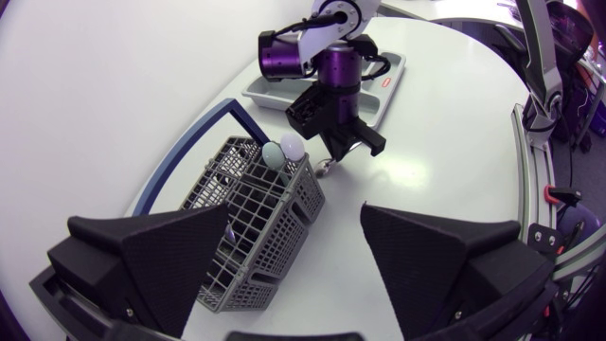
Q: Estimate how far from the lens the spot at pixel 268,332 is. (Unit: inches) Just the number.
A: 9.1
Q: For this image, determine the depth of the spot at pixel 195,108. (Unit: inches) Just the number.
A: 26.3
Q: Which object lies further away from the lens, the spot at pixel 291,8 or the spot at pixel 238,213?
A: spot at pixel 291,8
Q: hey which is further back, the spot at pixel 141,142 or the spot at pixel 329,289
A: spot at pixel 141,142
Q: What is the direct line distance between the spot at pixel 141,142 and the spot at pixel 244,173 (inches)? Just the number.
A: 19.0
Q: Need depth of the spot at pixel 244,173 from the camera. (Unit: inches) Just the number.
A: 10.6
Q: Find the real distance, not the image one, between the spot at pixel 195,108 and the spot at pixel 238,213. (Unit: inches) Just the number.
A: 22.0
